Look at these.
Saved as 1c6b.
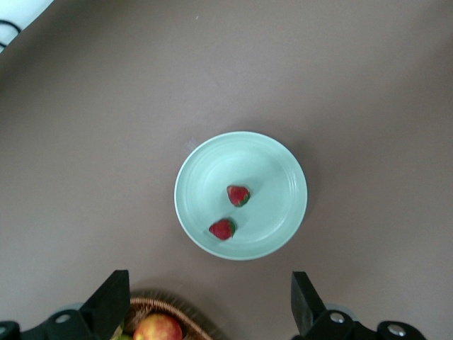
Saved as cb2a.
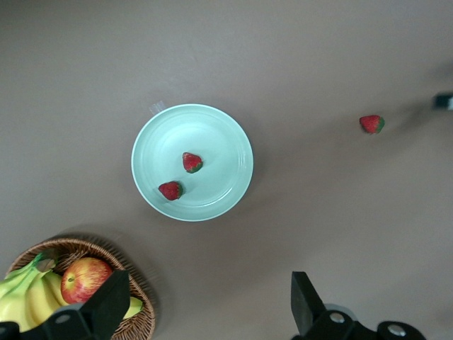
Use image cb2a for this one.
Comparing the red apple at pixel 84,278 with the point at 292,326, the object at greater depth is the point at 292,326.
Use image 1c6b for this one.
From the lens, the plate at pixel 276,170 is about 42 cm away.
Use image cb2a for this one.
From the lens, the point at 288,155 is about 49 cm away.
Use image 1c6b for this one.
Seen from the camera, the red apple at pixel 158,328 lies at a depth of 42 cm.
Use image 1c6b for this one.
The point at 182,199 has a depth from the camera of 42 cm.
